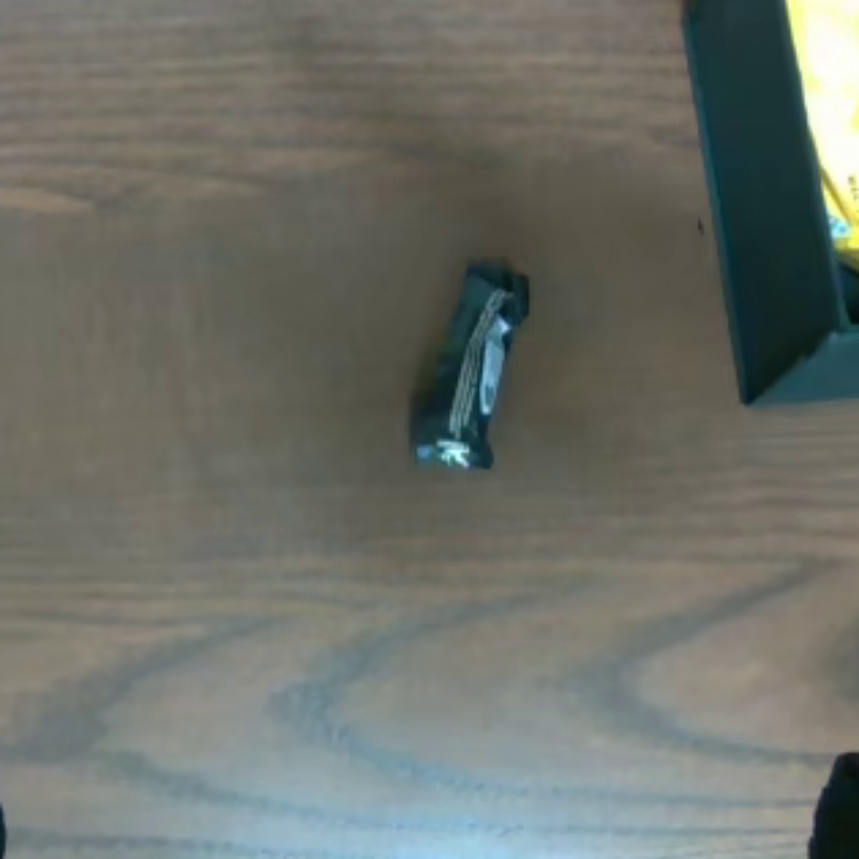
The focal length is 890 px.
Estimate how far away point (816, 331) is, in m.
0.29
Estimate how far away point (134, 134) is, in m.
0.38
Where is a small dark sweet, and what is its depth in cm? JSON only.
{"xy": [456, 402], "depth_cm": 33.3}
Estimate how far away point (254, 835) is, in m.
0.33
